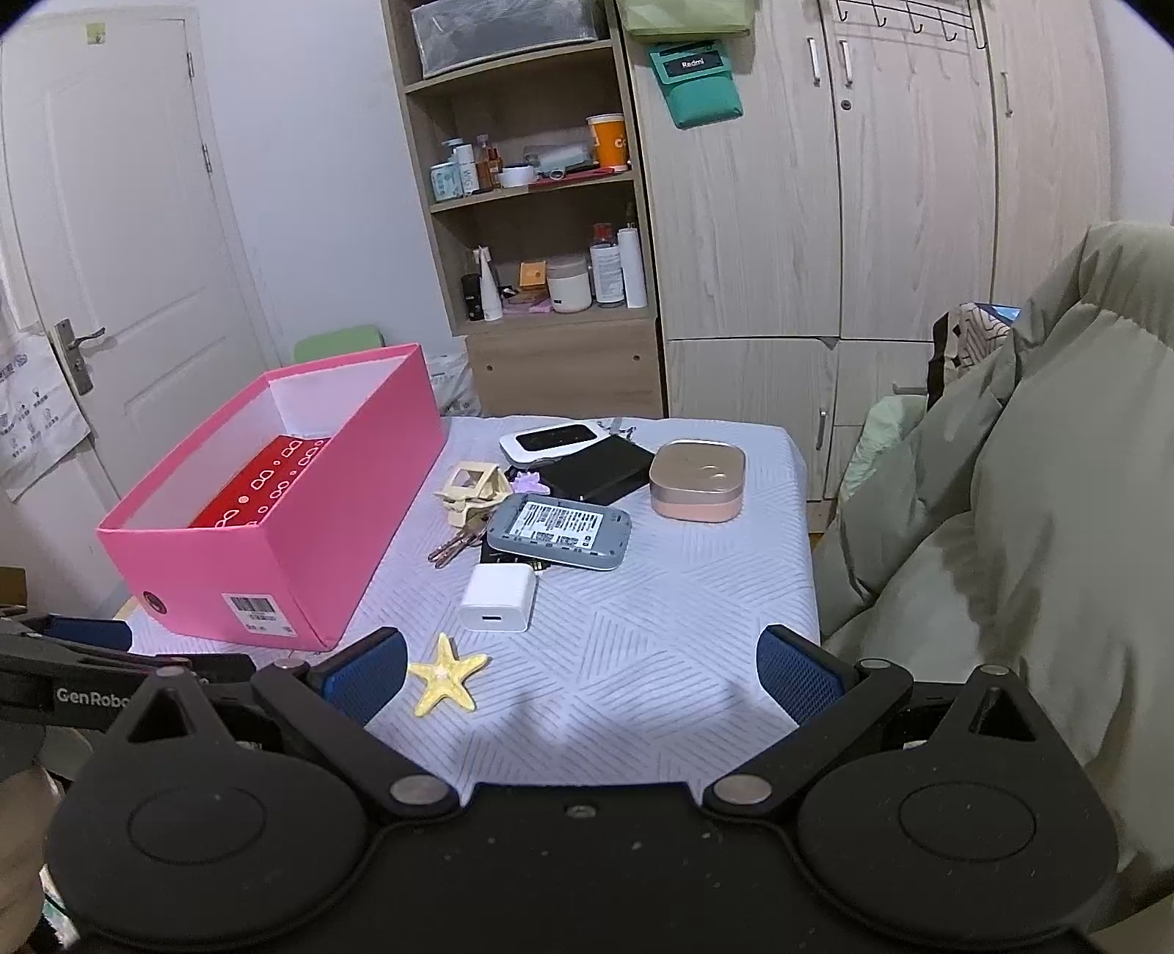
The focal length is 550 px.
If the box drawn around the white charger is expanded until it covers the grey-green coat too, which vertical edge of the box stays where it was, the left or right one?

left

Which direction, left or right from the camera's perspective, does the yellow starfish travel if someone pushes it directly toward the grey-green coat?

right

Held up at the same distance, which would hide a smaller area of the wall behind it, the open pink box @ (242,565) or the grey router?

the grey router

